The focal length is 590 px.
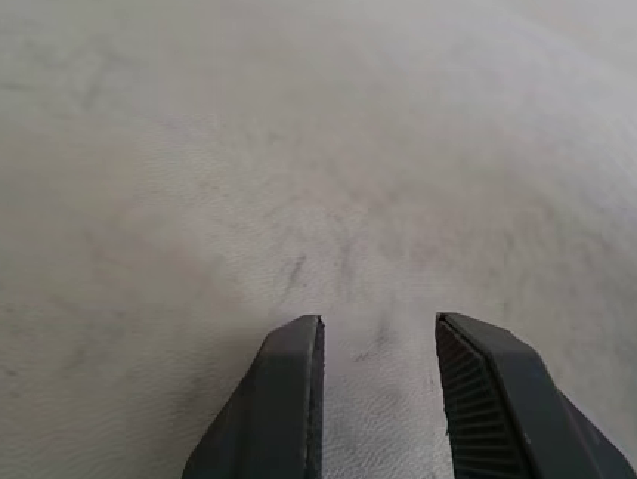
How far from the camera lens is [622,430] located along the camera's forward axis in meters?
0.13

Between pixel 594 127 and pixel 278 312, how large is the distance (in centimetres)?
17.0

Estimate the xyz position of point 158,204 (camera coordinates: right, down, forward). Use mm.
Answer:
(-28, -6, 104)

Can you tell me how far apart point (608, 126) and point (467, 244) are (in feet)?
0.40

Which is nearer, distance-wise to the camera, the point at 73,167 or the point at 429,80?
the point at 73,167

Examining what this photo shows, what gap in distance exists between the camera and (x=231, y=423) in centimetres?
7.1

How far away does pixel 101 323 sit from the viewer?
0.305 feet

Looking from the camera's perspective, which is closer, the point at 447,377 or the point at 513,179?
the point at 447,377

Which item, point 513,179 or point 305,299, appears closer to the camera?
point 305,299

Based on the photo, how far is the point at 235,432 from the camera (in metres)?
0.07

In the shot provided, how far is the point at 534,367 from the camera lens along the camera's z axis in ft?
0.24

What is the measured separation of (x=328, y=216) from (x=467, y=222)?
0.04 metres

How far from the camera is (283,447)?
0.06 m

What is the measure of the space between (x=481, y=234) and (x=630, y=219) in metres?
0.08

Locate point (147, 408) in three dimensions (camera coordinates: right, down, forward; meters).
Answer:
(-0.027, 0.027, 0.089)

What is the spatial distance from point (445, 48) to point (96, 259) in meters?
0.14

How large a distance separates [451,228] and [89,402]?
9.4 centimetres

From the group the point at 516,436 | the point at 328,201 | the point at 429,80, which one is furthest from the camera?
the point at 429,80

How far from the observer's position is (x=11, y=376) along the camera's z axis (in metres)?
0.08

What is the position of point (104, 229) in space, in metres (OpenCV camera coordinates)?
(-0.038, -0.002, 0.103)

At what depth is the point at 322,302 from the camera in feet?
0.37

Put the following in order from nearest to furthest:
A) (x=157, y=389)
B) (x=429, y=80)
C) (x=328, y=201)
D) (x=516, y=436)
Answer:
(x=516, y=436), (x=157, y=389), (x=328, y=201), (x=429, y=80)

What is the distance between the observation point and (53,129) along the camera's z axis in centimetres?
11.2
